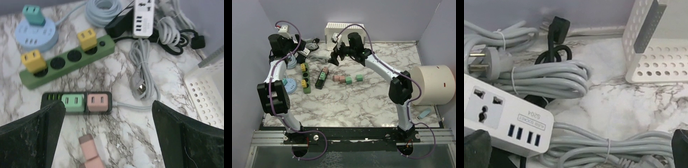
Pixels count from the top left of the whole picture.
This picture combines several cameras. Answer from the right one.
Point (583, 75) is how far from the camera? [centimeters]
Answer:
35.5 cm
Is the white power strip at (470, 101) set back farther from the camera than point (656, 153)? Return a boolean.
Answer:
false
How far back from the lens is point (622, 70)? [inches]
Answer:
18.2 in
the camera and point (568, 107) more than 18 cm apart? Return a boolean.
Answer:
true
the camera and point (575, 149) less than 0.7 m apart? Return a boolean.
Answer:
true
